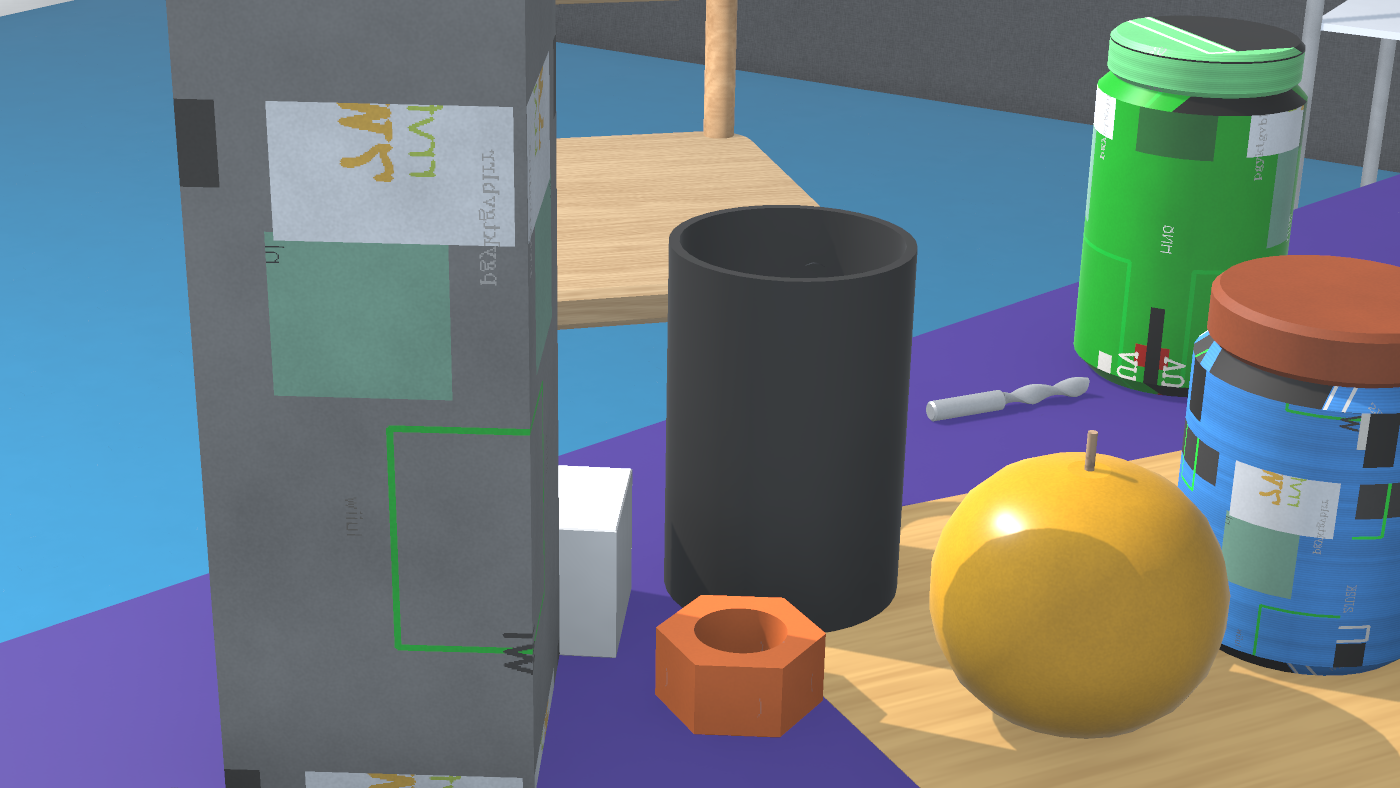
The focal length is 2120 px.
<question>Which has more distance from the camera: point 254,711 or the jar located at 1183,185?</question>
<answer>jar located at 1183,185</answer>
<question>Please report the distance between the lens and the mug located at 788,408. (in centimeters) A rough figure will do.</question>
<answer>57</answer>
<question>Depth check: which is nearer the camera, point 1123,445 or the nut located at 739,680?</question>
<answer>nut located at 739,680</answer>
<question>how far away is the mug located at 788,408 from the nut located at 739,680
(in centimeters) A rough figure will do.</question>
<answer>8</answer>
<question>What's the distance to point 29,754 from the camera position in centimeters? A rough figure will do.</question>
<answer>53</answer>
